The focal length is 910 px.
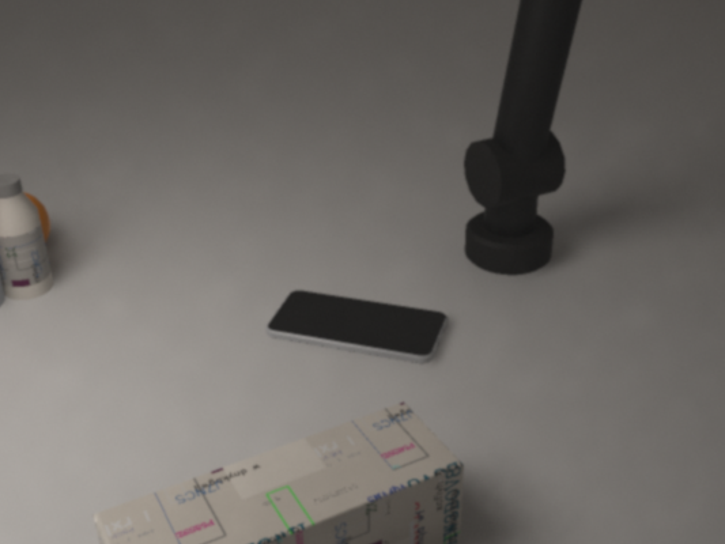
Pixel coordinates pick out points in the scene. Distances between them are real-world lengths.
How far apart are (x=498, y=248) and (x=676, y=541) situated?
356mm

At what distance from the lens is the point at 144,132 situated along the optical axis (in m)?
1.28

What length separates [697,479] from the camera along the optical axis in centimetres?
67.4

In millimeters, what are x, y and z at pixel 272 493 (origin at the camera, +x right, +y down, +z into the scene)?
(-56, 137, 565)

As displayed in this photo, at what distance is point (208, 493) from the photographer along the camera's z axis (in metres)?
0.56

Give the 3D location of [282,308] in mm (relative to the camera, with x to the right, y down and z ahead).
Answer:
(-76, 34, 861)

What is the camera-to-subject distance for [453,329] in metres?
0.84

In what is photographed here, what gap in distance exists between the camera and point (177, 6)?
188.8 cm

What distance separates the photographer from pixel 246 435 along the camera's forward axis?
0.72 metres

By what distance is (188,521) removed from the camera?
54.5 centimetres

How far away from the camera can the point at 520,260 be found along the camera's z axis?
0.91m

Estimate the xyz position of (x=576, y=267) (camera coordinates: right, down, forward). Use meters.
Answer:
(0.214, -0.005, 0.934)

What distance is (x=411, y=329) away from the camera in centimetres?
82.7
